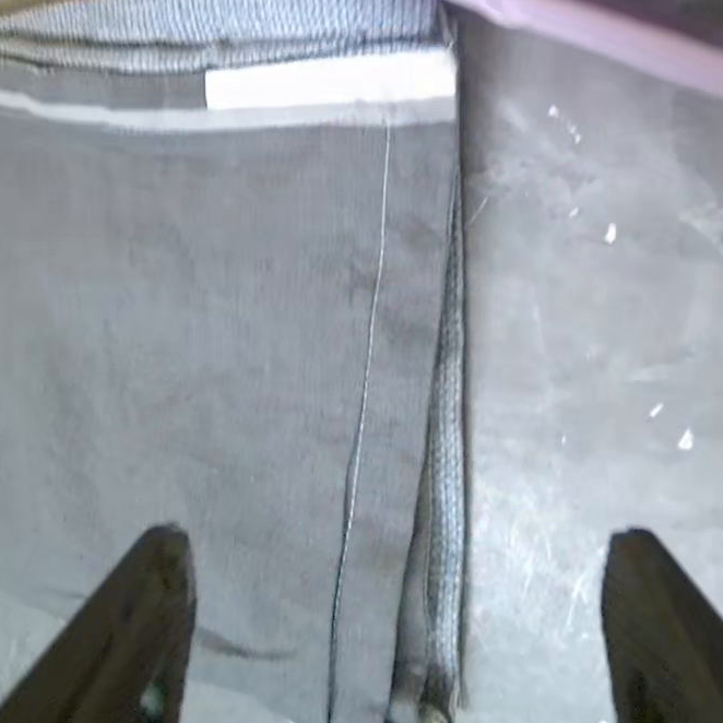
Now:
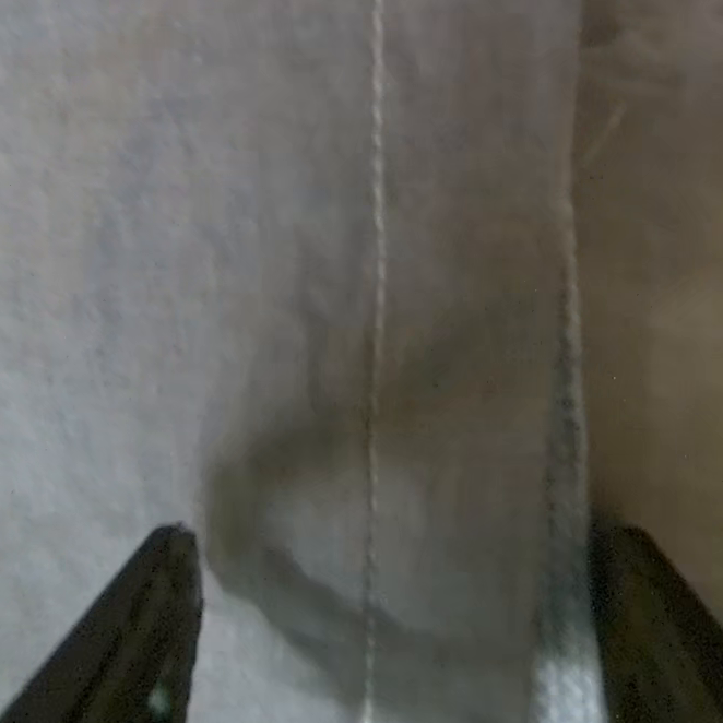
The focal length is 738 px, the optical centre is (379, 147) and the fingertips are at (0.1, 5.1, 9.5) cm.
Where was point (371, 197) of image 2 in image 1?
[380, 221]
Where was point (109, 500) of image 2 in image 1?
[253, 361]
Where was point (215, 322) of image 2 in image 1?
[315, 271]
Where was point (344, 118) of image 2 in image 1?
[372, 189]
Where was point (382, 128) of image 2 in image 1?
[385, 194]
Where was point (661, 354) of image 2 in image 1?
[496, 305]
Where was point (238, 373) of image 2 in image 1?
[321, 294]
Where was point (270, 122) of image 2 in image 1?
[345, 189]
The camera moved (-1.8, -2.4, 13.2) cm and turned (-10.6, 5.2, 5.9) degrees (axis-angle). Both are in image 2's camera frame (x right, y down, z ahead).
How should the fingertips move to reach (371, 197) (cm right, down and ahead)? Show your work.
Same point in image 1: (380, 221)
Lens distortion: small
Without the rotation = (380, 221) rotated by (10.6, -5.2, -5.9) degrees = (313, 87)
Shift in y = 87 - 197 = -110 px
Pixels from centre = 87 - 147 = -60 px
Depth = (focal length × move down - pixels from centre × move ahead) / shift = (738 × (-2.4) - (-60) × 13.2) / (-110) = (-1771.2 - (-792)) / (-110) = -979.2 / (-110) = 8.9 cm
Right of the camera = (x - centre x) × depth / focal length = (371 - 379) × 8.9 / 738 = -0.1 cm
Down from the camera = (y - centre y) × depth / focal length = (197 - 147) × 8.9 / 738 = 0.6 cm
From the fingertips = (right, down, depth) - fingertips = (-0.1, 0.6, 8.9) - (0.1, 5.1, 9.5) = (-0.2, -4.5, -0.6) cm
Would closing now pinch that exact spot? no
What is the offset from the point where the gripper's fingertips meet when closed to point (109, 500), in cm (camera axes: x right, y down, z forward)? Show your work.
Same point in image 1: (253, 361)
Lens distortion: small
Without the rotation = (253, 361) rotated by (10.6, -5.2, -5.9) degrees = (204, 236)
Shift in y = 236 - 500 = -264 px
Pixels from centre = 236 - 147 = 89 px
Depth = (focal length × move down - pixels from centre × move ahead) / shift = (738 × (-2.4) - 89 × 13.2) / (-264) = (-1771.2 - 1174.8) / (-264) = -2946 / (-264) = 11.2 cm
Right of the camera ≈ -4.1 cm
Down from the camera ≈ 5.0 cm
From the fingertips = (right, down, depth) - fingertips = (-4.1, 5.0, 11.2) - (0.1, 5.1, 9.5) = (-4.2, -0.1, 1.7) cm
Would closing now pinch that exact spot? maybe
